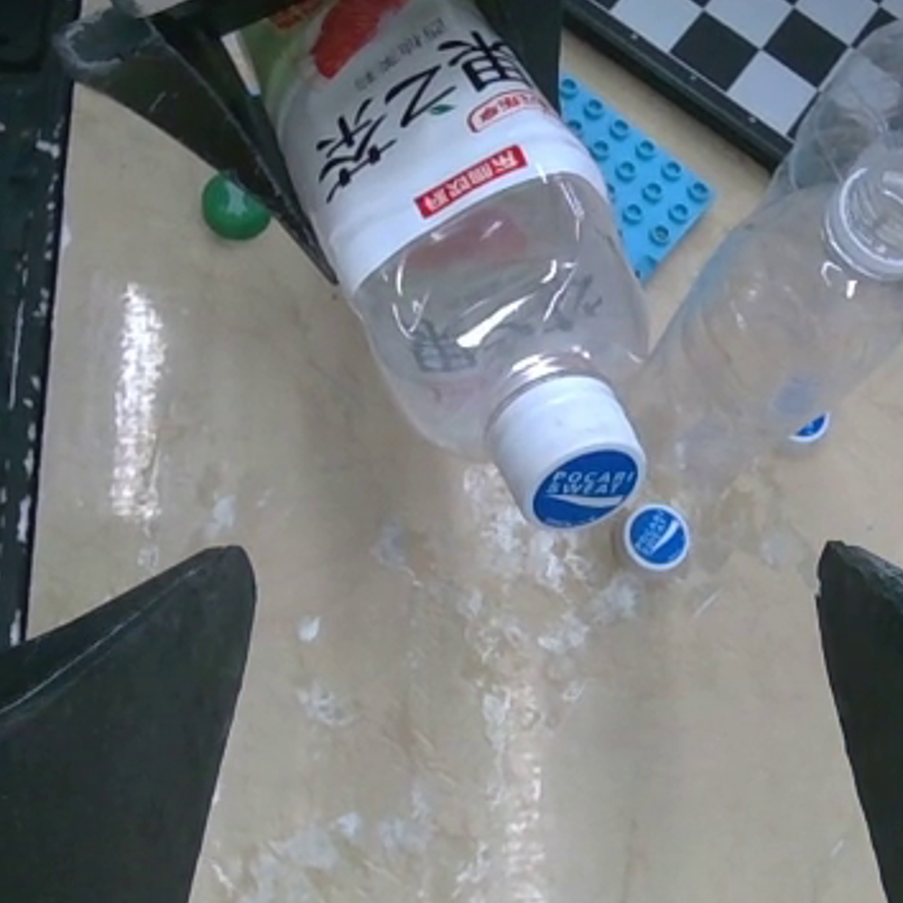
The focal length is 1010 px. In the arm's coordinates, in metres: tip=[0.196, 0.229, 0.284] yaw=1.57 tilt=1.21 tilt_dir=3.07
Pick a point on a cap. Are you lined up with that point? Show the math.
Cap: at (565, 447)
Spot straight below the gripper: (415, 708)
Offset right in the image ≈ 0.014 m
Offset up in the image ≈ 0.035 m
Image right, in the arm's axes = (cos(yaw), sin(yaw)) = (cos(1.57), sin(1.57)) = (0.001, 1.000)
Image up, in the arm's axes = (-sin(yaw), cos(yaw)) = (-1.000, 0.001)
Move = offset right × image right + offset up × image up = 0.014 × (0.001, 1.000) + 0.035 × (-1.000, 0.001) = (-0.035, 0.014) m
Target = tip + move = (0.196, 0.229) + (-0.035, 0.014) = (0.161, 0.243) m
Distance to move = √((-0.035)² + 0.014²) = 0.038 m
Lined up (within 0.02 m)? 0.038 ≥ 0.02, so no
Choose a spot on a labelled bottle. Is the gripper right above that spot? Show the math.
Labelled bottle: at (452, 197)
Spot straight below the gripper: (415, 708)
Offset right in the image ≈ -0.010 m (measured parallel to the ground, though from here the point appears right of the landing spot)
Offset up in the image ≈ 0.094 m
Image right, in the arm's axes = (cos(yaw), sin(yaw)) = (cos(1.57), sin(1.57)) = (0.001, 1.000)
Image up, in the arm's axes = (-sin(yaw), cos(yaw)) = (-1.000, 0.001)
Move = offset right × image right + offset up × image up = -0.010 × (0.001, 1.000) + 0.094 × (-1.000, 0.001) = (-0.094, -0.010) m
Target = tip + move = (0.196, 0.229) + (-0.094, -0.010) = (0.102, 0.219) m
Distance to move = √((-0.094)² + (-0.010)²) = 0.095 m
Lined up (within 0.02 m)? 0.095 ≥ 0.02, so no
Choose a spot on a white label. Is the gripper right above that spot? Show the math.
White label: at (411, 116)
Spot straight below the gripper: (415, 708)
Offset right in the image ≈ -0.020 m
Offset up in the image ≈ 0.122 m
Image right, in the arm's axes = (cos(yaw), sin(yaw)) = (cos(1.57), sin(1.57)) = (0.001, 1.000)
Image up, in the arm's axes = (-sin(yaw), cos(yaw)) = (-1.000, 0.001)
Move = offset right × image right + offset up × image up = -0.020 × (0.001, 1.000) + 0.122 × (-1.000, 0.001) = (-0.122, -0.020) m
Target = tip + move = (0.196, 0.229) + (-0.122, -0.020) = (0.074, 0.209) m
Distance to move = √((-0.122)² + (-0.020)²) = 0.124 m
Lined up (within 0.02 m)? 0.124 ≥ 0.02, so no
